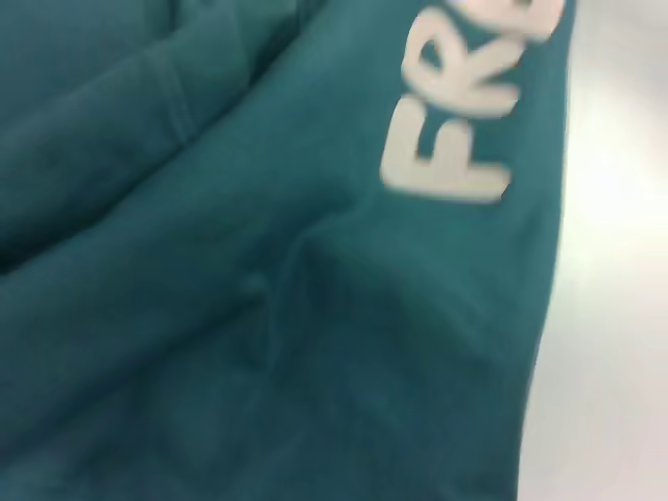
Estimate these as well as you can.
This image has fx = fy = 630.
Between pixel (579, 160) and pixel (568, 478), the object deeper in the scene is pixel (579, 160).
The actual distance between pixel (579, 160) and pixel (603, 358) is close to 3.6 inches.
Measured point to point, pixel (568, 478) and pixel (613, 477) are 0.7 inches apart.
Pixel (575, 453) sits 9.1 inches from the camera.
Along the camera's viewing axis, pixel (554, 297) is 10.1 inches out.
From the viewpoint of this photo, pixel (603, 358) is 9.9 inches away.
